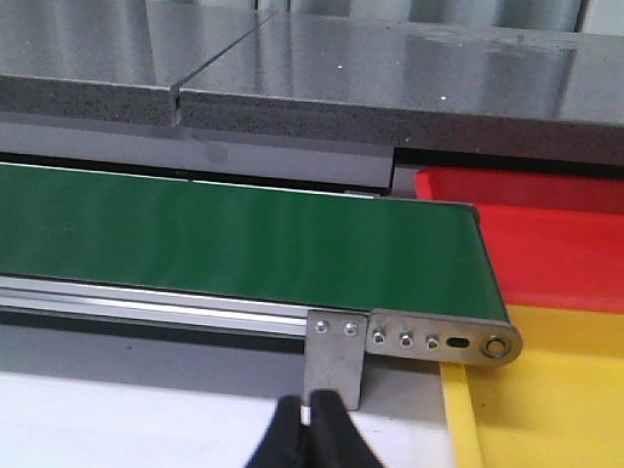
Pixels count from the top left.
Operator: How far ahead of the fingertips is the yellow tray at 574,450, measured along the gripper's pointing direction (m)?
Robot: 0.181 m
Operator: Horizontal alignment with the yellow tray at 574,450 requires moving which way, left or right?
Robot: right
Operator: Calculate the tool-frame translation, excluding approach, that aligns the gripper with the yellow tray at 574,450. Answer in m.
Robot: right: 0.145 m, down: 0.135 m
